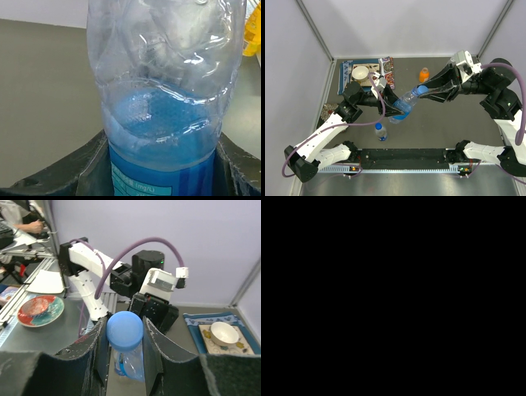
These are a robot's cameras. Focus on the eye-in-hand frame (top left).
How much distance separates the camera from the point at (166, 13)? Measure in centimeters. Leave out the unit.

8.4

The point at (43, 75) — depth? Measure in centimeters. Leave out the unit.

64.1

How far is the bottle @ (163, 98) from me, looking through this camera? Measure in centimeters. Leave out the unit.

8.9

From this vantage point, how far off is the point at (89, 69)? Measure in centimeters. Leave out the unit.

67.9

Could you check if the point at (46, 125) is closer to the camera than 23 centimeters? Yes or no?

No

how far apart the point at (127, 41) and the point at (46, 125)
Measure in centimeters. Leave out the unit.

49.7

